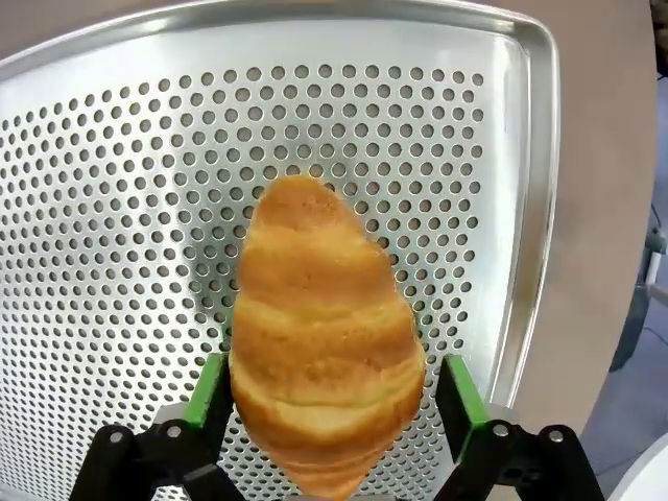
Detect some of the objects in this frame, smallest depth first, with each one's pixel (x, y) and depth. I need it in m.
- golden brown bread: [328, 365], 0.106 m
- perforated metal tray: [138, 153], 0.122 m

